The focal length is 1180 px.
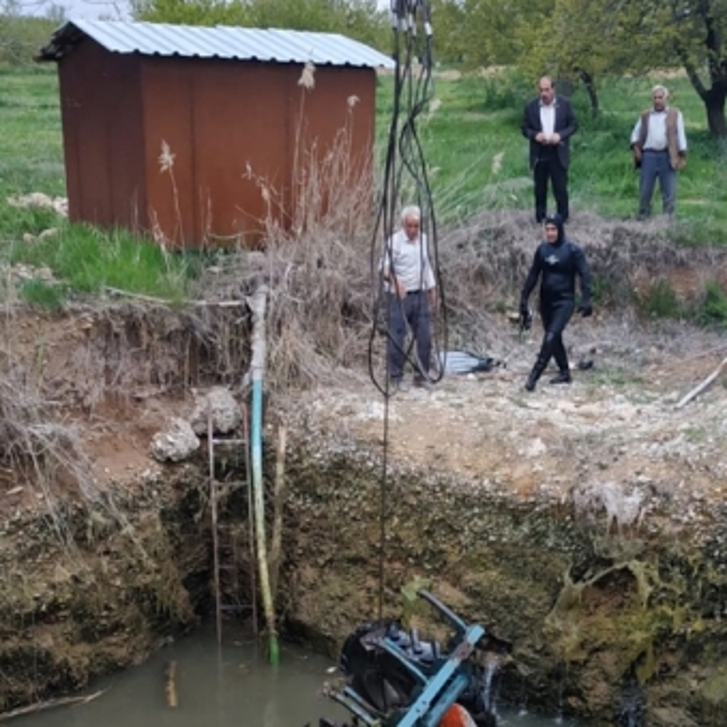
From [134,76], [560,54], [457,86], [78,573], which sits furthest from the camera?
[457,86]

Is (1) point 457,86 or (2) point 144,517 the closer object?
(2) point 144,517

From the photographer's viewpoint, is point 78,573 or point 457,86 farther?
point 457,86

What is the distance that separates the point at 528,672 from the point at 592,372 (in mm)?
3326

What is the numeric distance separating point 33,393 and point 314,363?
252 centimetres

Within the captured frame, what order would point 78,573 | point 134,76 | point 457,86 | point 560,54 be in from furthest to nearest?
point 457,86, point 560,54, point 134,76, point 78,573

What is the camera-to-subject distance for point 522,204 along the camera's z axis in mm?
14020

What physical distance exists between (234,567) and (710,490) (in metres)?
4.12

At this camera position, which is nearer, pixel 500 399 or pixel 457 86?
pixel 500 399

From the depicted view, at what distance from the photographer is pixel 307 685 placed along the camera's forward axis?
9.38 m

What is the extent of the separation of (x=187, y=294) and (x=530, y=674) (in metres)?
4.53

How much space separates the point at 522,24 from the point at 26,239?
14.3m

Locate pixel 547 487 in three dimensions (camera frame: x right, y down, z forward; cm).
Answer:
(144, 97, 911)

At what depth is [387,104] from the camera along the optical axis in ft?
68.6

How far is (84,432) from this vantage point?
978 centimetres

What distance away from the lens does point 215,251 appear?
1179 cm

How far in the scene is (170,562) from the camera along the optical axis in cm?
990

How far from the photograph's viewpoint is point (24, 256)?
11.0m

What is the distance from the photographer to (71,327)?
10.1 metres

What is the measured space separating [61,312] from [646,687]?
5661mm

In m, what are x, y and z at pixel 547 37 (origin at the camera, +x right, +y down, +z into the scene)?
(3.09, -5.44, 19.80)

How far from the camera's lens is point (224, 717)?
8.88 meters

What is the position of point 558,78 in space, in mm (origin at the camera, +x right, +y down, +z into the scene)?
(3375, -4914, 20401)
